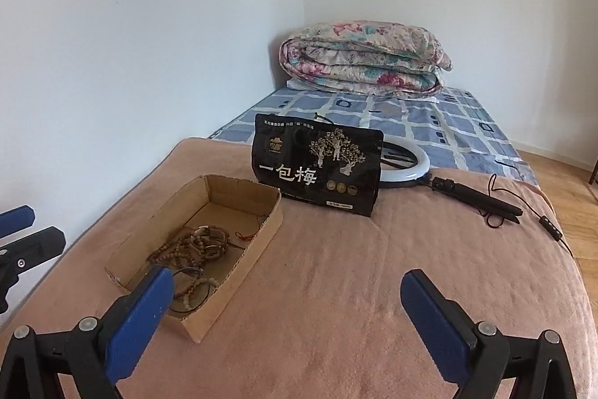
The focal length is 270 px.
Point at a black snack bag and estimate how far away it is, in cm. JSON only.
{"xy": [323, 164], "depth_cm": 46.8}
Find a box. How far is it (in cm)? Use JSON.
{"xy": [229, 204], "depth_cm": 49.8}
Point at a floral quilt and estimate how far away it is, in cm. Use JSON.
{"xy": [382, 59], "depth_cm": 100.3}
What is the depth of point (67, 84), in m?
0.371
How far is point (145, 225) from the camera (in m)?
0.384
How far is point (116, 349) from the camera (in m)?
0.060
